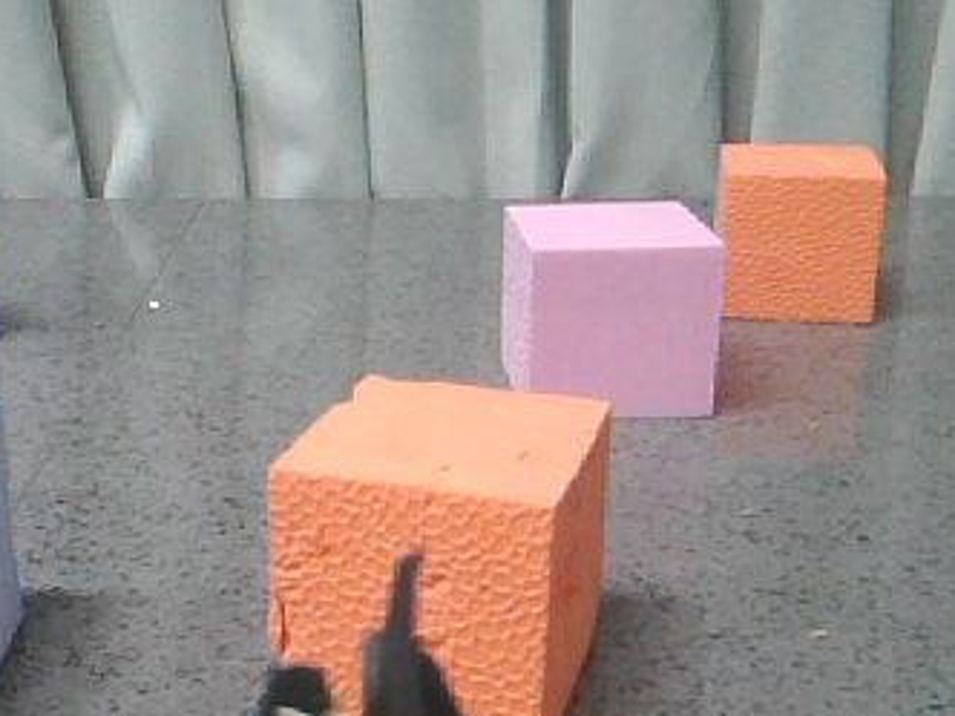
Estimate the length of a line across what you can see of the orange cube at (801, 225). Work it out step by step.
True span ≈ 7.2 cm
Edge pixels: (801, 145), (801, 320)
Span in pixels = 320 - 145 = 175 px
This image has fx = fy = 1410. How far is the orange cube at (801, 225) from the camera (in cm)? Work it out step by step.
Distance = focal length * true span / span in pixels = 1410 * 7.2 / 175 = 58.0 cm
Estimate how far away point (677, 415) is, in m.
0.47
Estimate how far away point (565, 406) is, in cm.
31.9
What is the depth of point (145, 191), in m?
0.79
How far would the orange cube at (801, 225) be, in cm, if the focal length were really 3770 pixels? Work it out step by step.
Distance = focal length * true span / span in pixels = 3770 * 7.2 / 175 = 155.1 cm
